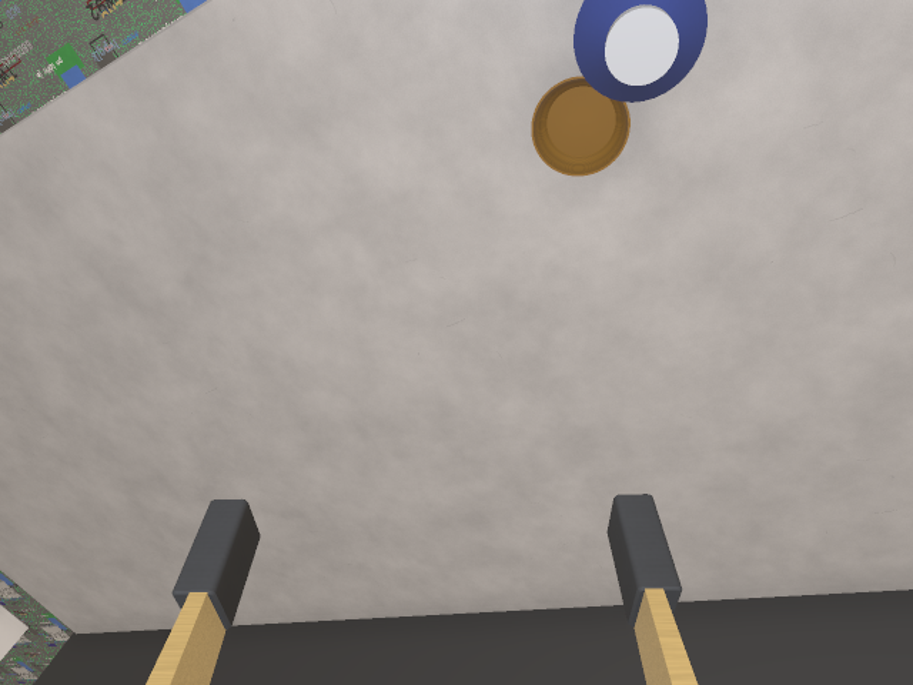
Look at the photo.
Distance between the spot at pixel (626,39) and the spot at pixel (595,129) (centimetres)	14.6
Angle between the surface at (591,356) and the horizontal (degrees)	0
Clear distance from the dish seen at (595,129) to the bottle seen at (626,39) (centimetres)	0.6
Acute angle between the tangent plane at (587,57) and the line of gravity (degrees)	34
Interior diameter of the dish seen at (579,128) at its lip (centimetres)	6.0
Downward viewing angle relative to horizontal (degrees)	53
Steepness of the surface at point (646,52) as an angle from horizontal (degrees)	0
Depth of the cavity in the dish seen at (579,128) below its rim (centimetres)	1.5
